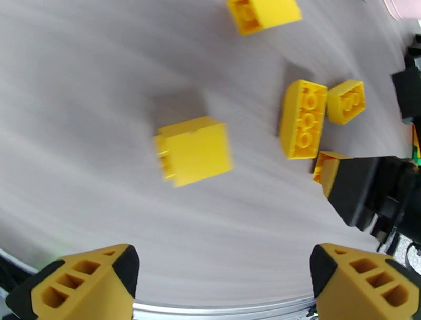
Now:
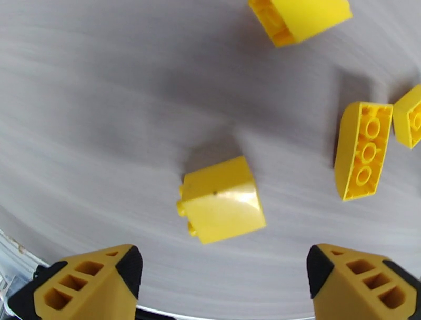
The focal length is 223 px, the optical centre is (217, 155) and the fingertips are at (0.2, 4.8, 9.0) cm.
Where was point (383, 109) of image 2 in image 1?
[319, 88]
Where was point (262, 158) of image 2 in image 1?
[222, 118]
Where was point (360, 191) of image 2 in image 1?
[303, 153]
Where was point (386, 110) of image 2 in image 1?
[321, 89]
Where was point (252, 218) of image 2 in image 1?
[221, 160]
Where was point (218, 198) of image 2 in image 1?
[195, 135]
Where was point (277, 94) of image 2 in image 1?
[237, 70]
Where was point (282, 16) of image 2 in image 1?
[256, 9]
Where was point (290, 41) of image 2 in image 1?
[257, 29]
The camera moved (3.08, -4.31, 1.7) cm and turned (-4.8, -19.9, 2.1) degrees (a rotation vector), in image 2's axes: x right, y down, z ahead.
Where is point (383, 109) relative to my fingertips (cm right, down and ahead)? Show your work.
Same point in image 1: (319, 88)
Lens distortion: small
Corrected for the turn = (319, 88) rotated by (4.8, 19.9, -2.1) degrees = (439, 38)
Disparity in y = 38 - 109 = -71 px
Pixels from centre = 38 - 155 = -117 px
Depth = (focal length × move down - pixels from centre × move ahead) / disparity = (223 × (-4.31) - (-117) × 1.7) / (-71) = (-961.13 - (-198.9)) / (-71) = -762.23 / (-71) = 10.7 cm
Right of the camera ≈ 10.6 cm
Down from the camera ≈ -3.0 cm
Offset = (right, down, depth) - fingertips = (10.6, -3.0, 10.7) - (0.2, 4.8, 9.0) = (10.4, -7.8, 1.7) cm
Would the fingertips close on that exact spot? no
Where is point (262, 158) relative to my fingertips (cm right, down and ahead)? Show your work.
Same point in image 1: (222, 118)
Lens distortion: small
Corrected for the turn = (222, 118) rotated by (4.8, 19.9, -2.1) degrees = (302, 93)
Disparity in y = 93 - 158 = -65 px
Pixels from centre = 93 - 155 = -62 px
Depth = (focal length × move down - pixels from centre × move ahead) / disparity = (223 × (-4.31) - (-62) × 1.7) / (-65) = (-961.13 - (-105.4)) / (-65) = -855.73 / (-65) = 13.2 cm
Right of the camera = (x - centre x) × depth / focal length = (262 - 217) × 13.2 / 223 = 2.7 cm
Down from the camera = (y - centre y) × depth / focal length = (158 - 155) × 13.2 / 223 = 0.2 cm
Offset = (right, down, depth) - fingertips = (2.7, 0.2, 13.2) - (0.2, 4.8, 9.0) = (2.5, -4.6, 4.2) cm
Would the fingertips close on that exact spot? no
